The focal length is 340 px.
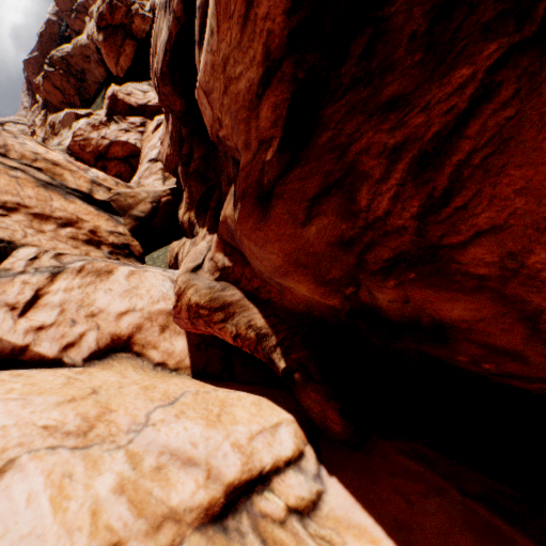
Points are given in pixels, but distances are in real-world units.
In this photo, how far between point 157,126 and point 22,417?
29.1 m

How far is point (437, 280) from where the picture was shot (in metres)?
4.85

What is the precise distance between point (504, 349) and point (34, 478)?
25.9ft

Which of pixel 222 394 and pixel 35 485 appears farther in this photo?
pixel 222 394

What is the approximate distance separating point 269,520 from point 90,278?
10127 millimetres

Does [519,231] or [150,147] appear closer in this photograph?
[519,231]

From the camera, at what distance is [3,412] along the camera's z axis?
23.1 ft

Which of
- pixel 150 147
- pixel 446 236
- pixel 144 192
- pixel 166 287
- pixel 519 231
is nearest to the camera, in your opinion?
pixel 519 231

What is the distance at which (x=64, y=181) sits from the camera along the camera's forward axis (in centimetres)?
1901

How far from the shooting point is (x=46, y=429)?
6825 mm

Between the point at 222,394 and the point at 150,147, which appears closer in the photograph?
the point at 222,394

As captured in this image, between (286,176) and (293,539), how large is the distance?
20.1 ft

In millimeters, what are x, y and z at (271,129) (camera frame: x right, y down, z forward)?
(-23, -2499, 6044)

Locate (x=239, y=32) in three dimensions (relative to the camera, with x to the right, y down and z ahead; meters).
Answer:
(-0.52, -3.76, 5.44)

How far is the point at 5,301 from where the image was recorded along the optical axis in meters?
11.4

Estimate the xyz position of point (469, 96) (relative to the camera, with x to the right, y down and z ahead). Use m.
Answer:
(2.35, -2.11, 4.20)

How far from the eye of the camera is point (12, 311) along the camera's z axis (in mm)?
11206

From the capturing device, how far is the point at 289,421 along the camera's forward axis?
23.9ft

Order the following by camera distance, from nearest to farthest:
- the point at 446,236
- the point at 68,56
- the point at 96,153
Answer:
the point at 446,236 → the point at 96,153 → the point at 68,56

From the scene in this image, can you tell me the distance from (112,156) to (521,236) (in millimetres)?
34515

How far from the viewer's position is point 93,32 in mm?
64226

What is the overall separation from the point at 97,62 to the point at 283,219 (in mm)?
86604

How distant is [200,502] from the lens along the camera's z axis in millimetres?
5764
